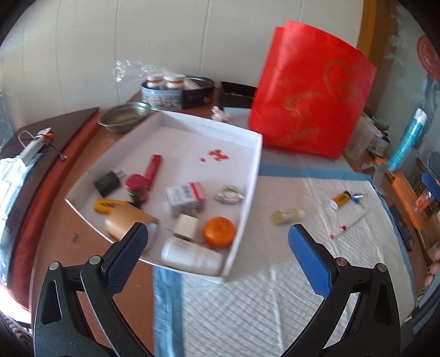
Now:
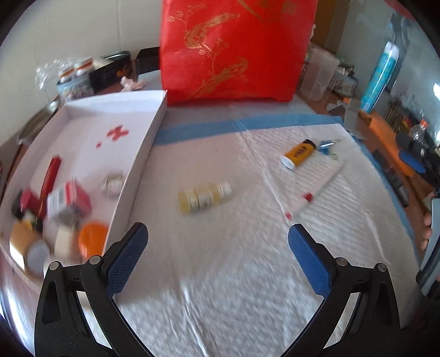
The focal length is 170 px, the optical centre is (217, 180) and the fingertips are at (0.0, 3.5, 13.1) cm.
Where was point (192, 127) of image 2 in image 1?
[276, 168]
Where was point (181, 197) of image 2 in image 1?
[277, 213]
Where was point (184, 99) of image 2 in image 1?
[270, 143]
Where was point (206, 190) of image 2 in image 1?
[291, 212]
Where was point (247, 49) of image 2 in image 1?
[322, 120]
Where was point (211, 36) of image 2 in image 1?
[302, 105]
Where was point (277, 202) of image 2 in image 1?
[325, 228]
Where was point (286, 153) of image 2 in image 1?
[333, 198]
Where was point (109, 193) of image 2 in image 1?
[227, 200]
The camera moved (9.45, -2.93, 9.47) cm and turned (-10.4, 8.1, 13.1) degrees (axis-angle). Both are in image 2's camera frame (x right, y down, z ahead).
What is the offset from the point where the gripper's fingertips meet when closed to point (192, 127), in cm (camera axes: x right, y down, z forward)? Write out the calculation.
In image 1: (276, 168)
Lens distortion: too large to triangulate
Depth ≈ 24.6 cm
Right of the camera ≈ -3.8 cm
Down from the camera ≈ -7.9 cm
From the fingertips = (right, down, depth) − fingertips = (-3.8, -7.9, 24.6) − (0.0, 3.5, 13.1) = (-3.8, -11.4, 11.5) cm
Would the fingertips close on that exact spot? no
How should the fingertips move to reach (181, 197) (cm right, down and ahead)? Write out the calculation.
In image 1: (277, 213)
Lens distortion: too large to triangulate
Depth ≈ 16.1 cm
Right of the camera ≈ -3.6 cm
Down from the camera ≈ 1.7 cm
From the fingertips = (right, down, depth) − fingertips = (-3.6, 1.7, 16.1) − (0.0, 3.5, 13.1) = (-3.6, -1.8, 3.0) cm
Would the fingertips close on that exact spot? no
